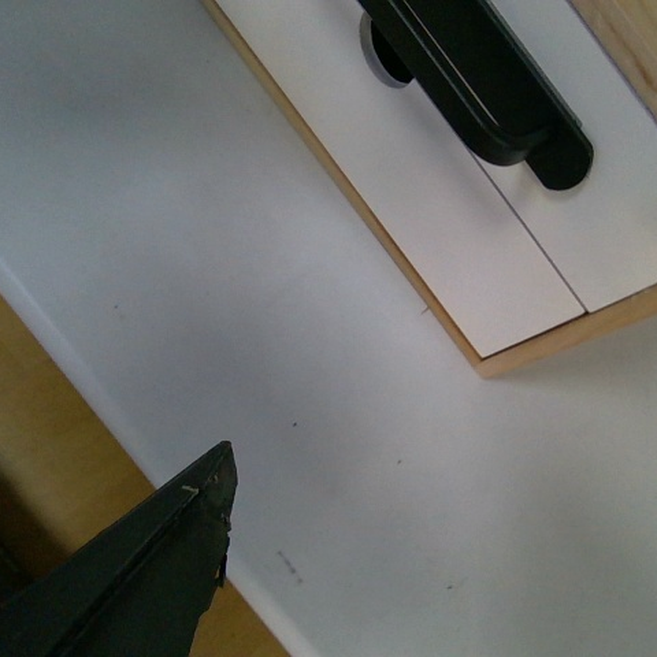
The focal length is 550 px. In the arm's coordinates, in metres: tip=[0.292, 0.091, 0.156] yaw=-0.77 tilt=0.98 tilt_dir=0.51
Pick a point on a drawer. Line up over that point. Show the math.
Drawer: pixel (639, 205)
Going straight down, the gripper lands at: (249, 524)
Gap right in the picture: about 0.105 m
Gap up in the picture: about 0.112 m
Picture right, in the arm's axes = (cos(yaw), sin(yaw)) = (cos(-0.77), sin(-0.77)) = (0.718, -0.696)
Picture up, in the arm's axes = (-sin(yaw), cos(yaw)) = (0.696, 0.718)
Move = gap right * picture right + gap up * picture up = 0.105 * (0.718, -0.696) + 0.112 * (0.696, 0.718) = (0.153, 0.007) m
Target = tip + move = (0.292, 0.091) + (0.153, 0.007) = (0.445, 0.098) m
Length of the move = sqrt(0.153^2 + 0.007^2) = 0.153 m
Lined up already (within 0.02 m)? 0.153 >= 0.02, so no
